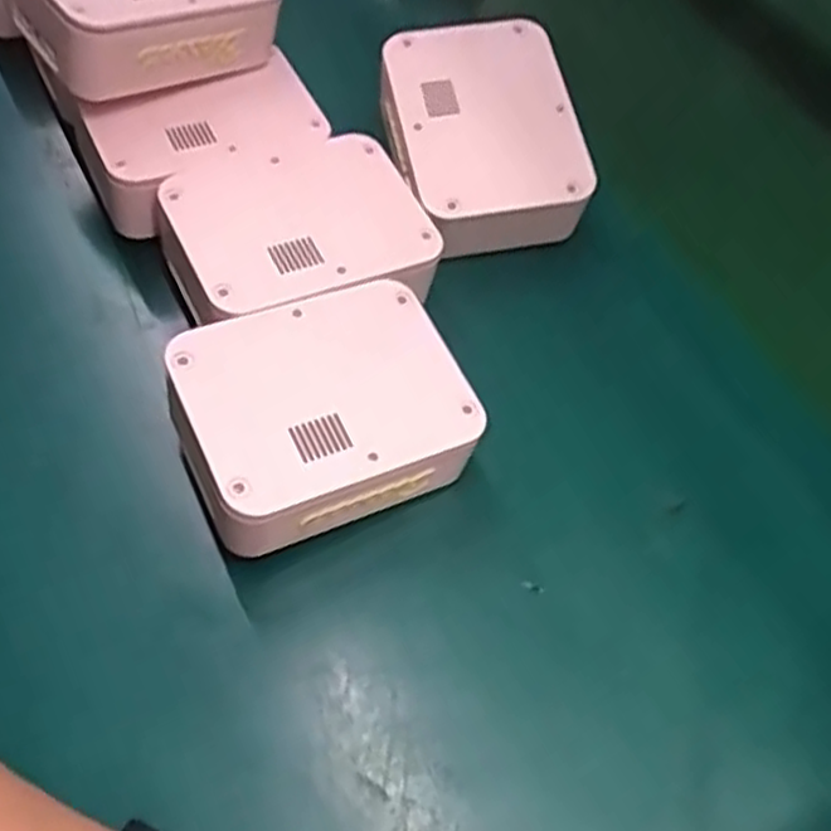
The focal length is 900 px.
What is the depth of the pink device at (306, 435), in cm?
42.0
